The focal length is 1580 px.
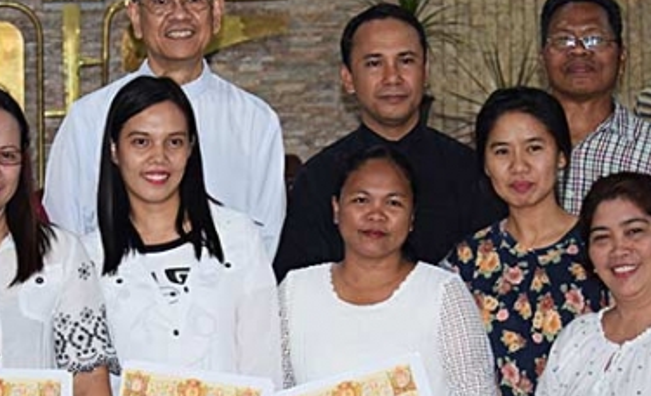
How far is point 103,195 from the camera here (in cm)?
366

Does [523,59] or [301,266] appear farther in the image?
[523,59]

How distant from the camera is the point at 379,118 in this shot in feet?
14.0

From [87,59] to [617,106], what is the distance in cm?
453

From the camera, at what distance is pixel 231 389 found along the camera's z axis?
340 cm

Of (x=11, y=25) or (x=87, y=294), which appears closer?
(x=87, y=294)

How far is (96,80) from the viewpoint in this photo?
854 cm

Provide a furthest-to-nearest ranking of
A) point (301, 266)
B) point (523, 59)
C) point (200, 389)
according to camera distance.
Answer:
point (523, 59)
point (301, 266)
point (200, 389)

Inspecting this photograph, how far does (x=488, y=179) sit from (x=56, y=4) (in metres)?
4.98

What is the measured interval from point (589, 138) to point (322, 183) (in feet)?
2.77

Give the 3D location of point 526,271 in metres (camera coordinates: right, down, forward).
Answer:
(0.48, 0.18, 3.77)

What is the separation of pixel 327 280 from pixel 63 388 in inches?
28.3

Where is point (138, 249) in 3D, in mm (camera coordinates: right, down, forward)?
(-429, 117, 3596)

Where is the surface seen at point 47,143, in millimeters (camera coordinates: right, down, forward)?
(-1488, -294, 8417)

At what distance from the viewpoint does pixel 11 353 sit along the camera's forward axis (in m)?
3.36

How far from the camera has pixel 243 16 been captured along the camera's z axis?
28.1 ft

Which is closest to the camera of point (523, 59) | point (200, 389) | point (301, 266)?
point (200, 389)

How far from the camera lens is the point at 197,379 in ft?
11.2

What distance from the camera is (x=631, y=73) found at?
867 cm

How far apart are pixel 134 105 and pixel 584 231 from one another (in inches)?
42.1

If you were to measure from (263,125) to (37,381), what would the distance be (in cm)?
136

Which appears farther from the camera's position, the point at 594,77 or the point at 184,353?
the point at 594,77

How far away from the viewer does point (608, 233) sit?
3540 millimetres
